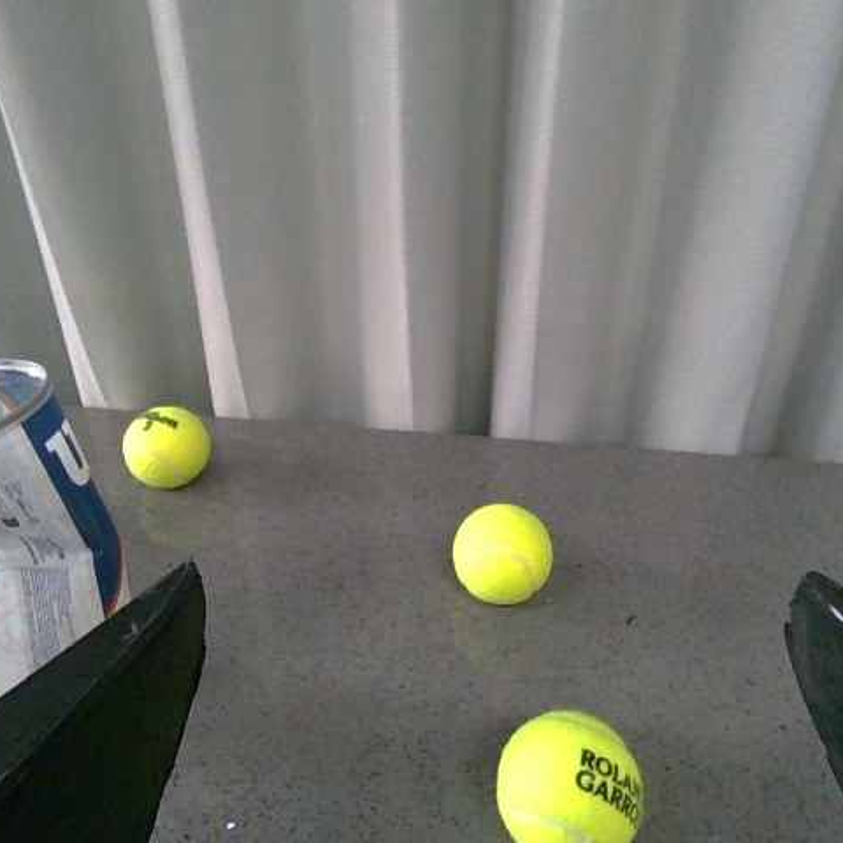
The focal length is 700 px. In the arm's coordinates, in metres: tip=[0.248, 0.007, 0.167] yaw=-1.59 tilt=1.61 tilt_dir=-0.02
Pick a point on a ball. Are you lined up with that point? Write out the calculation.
Ball: pixel (568, 777)
Going straight down, the gripper lands: below the picture
Error right in the picture ≈ 0.047 m
Error up in the picture ≈ 0.120 m
Picture right, in the arm's axes = (cos(yaw), sin(yaw)) = (cos(-1.59), sin(-1.59)) = (-0.019, -1.000)
Picture up, in the arm's axes = (-sin(yaw), cos(yaw)) = (1.000, -0.019)
Move = error right × picture right + error up × picture up = 0.047 × (-0.019, -1.000) + 0.120 × (1.000, -0.019) = (0.119, -0.049) m
Target = tip + move = (0.248, 0.007) + (0.119, -0.049) = (0.367, -0.042) m
Distance to move = √(0.119² + (-0.049)²) = 0.129 m
Lined up (within 0.02 m)? 0.129 ≥ 0.02, so no
